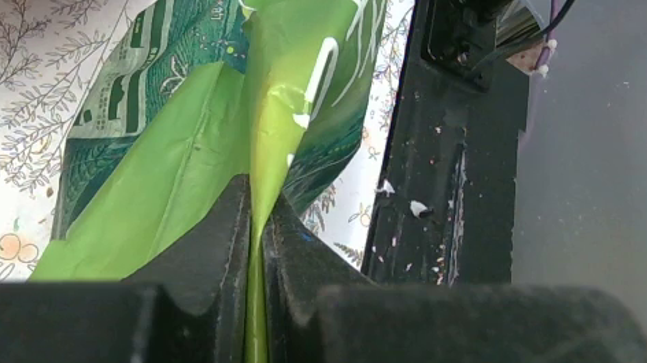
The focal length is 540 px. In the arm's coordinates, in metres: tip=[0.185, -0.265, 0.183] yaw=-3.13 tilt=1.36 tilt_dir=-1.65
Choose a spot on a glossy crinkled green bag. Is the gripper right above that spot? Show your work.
Glossy crinkled green bag: pixel (287, 66)
Spot straight below the gripper: (257, 190)
Offset right in the picture ≈ -0.005 m (measured in the arm's xy plane; from this camera angle, the point appears right of the landing spot)
Offset up in the picture ≈ 0.023 m
Picture right, in the arm's axes = (cos(yaw), sin(yaw)) = (cos(-3.13), sin(-3.13)) = (-1.000, -0.012)
Picture up, in the arm's axes = (-sin(yaw), cos(yaw)) = (0.012, -1.000)
Move = offset right × picture right + offset up × picture up = -0.005 × (-1.000, -0.012) + 0.023 × (0.012, -1.000) = (0.005, -0.023) m
Target = tip + move = (0.185, -0.265) + (0.005, -0.023) = (0.190, -0.288) m
Length of the move = √(0.005² + (-0.023)²) = 0.024 m
Lined up (within 0.02 m)? 0.024 ≥ 0.02, so no
